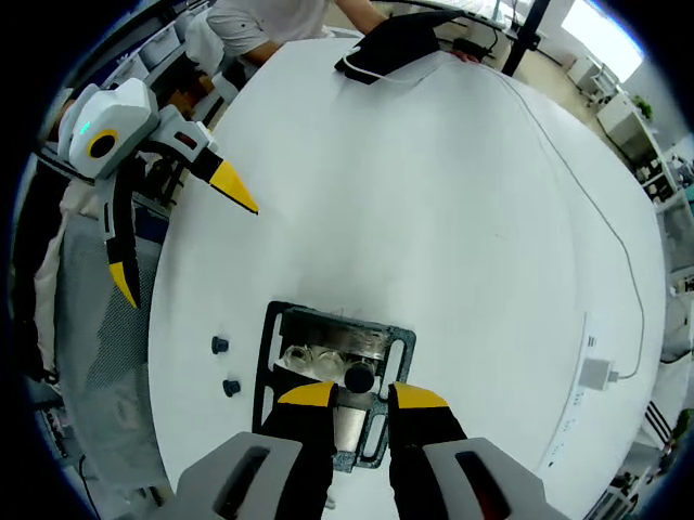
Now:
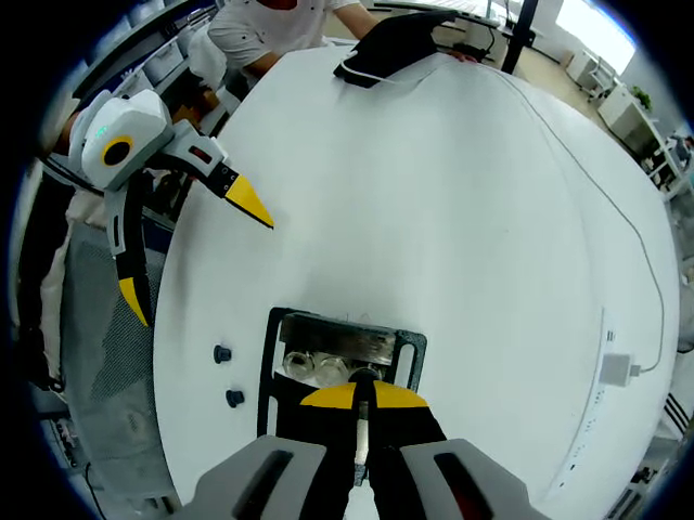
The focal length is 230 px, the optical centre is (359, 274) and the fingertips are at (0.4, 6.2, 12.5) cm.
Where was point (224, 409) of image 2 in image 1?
[221, 398]
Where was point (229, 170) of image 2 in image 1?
[214, 156]
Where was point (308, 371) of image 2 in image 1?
[307, 363]
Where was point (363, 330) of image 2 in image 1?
[358, 326]
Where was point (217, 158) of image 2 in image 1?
[202, 144]
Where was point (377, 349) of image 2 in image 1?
[371, 344]
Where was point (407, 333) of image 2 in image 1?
[397, 329]
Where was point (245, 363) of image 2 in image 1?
[242, 354]
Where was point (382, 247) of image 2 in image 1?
[374, 244]
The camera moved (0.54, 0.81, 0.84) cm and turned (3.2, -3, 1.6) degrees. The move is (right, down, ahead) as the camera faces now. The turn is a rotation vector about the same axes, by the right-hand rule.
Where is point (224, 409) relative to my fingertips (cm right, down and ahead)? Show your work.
In image 1: (221, 398)
Lens distortion: large, but it mostly cancels out here
Without the rotation = (221, 398) rotated by (-3.2, 3, -1.6) degrees = (236, 415)
Shift in x = 236 − 224 = 12 px
Pixels from centre = 236 − 359 = -123 px
Depth = (focal length × move right − pixels from centre × move ahead) / shift = (230 × 0.54 − (-123) × 0.84) / 12 = (124.2 − (-103.32)) / 12 = 227.52 / 12 = 19.0 cm
Right of the camera ≈ -14.9 cm
Down from the camera ≈ 15.1 cm
From the fingertips = (right, down, depth) − fingertips = (-14.9, 15.1, 19.0) − (0.4, 6.2, 12.5) = (-15.3, 8.9, 6.5) cm
Between the fingers? no
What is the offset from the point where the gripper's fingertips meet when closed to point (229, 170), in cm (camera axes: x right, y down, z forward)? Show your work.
In image 1: (214, 156)
Lens distortion: too large to triangulate
Estimated depth ≈ 14.2 cm
Right of the camera ≈ -9.9 cm
Down from the camera ≈ -7.9 cm
From the fingertips = (right, down, depth) − fingertips = (-9.9, -7.9, 14.2) − (0.4, 6.2, 12.5) = (-10.3, -14.1, 1.7) cm
Between the fingers? no
